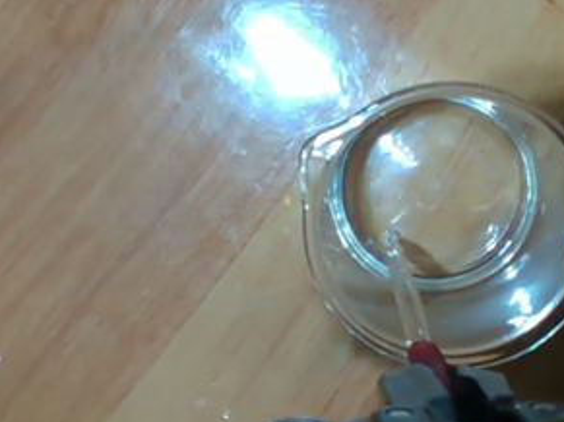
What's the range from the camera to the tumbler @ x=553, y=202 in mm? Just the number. 317
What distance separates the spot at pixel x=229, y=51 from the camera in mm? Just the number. 340
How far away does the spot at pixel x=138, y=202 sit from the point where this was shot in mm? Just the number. 352
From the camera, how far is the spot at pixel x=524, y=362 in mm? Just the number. 342
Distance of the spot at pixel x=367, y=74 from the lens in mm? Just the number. 335
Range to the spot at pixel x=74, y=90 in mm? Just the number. 349
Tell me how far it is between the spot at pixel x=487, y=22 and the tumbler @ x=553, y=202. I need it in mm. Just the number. 72
